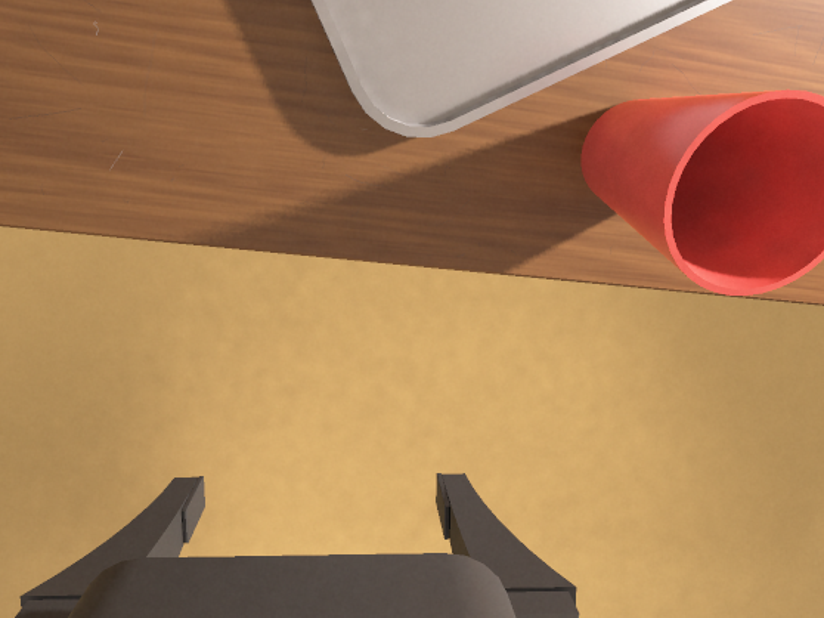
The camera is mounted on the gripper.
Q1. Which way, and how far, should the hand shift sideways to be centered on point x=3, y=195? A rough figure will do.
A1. To line the gripper up with point x=3, y=195, it needs to move 18 centimetres left.

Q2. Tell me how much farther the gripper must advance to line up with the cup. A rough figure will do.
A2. The along-axis distance from the fingertips to the cup works out to 17 centimetres.

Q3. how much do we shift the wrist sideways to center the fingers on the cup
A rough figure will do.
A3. Taken left-right from the claw, the cup is located 20 centimetres right.

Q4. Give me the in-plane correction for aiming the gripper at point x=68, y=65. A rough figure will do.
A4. The lateral and vertical move bringing the gripper in line with point x=68, y=65 is 13 centimetres left and 13 centimetres up.

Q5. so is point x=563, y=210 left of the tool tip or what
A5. no

